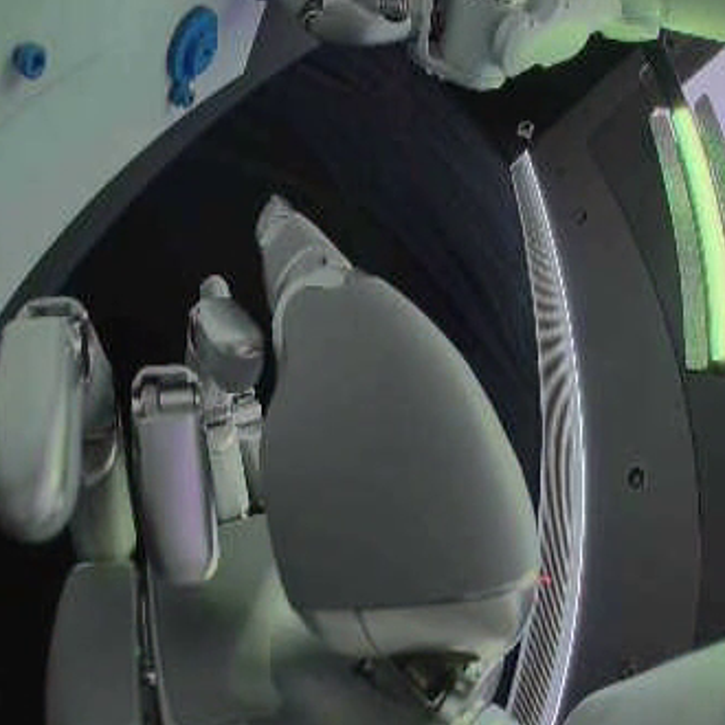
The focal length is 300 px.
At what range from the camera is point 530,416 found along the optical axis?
1393 mm

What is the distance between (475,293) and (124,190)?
1304 millimetres

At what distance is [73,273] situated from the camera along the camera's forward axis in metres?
0.191

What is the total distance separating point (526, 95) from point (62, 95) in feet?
10.682

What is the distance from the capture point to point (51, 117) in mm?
82

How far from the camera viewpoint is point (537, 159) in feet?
7.544

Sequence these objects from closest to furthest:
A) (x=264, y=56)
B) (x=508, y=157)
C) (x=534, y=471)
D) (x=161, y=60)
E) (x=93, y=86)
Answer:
1. (x=93, y=86)
2. (x=161, y=60)
3. (x=264, y=56)
4. (x=534, y=471)
5. (x=508, y=157)

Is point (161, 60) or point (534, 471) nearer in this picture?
point (161, 60)

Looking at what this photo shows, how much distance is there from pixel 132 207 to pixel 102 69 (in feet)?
0.592

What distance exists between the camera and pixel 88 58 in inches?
3.33

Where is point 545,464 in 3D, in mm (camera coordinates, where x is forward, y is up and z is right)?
(1308, -397, 903)

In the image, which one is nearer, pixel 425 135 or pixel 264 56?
pixel 264 56

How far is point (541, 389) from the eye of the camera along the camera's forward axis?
148.1cm

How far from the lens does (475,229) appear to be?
1477 mm

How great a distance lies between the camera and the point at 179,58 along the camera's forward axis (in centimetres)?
15.7

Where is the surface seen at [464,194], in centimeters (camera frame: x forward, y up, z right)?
(153.3, 72.9, 59.7)

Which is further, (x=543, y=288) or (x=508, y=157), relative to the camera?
(x=508, y=157)

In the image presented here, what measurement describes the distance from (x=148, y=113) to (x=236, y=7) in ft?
0.425

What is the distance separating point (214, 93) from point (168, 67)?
0.148 metres

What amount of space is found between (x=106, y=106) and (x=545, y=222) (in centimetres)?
250.2

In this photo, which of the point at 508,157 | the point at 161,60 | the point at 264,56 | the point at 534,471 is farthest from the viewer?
the point at 508,157

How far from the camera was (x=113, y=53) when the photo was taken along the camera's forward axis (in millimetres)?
100

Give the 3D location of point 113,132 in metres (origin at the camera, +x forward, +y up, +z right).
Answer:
(0.146, 0.145, -0.186)
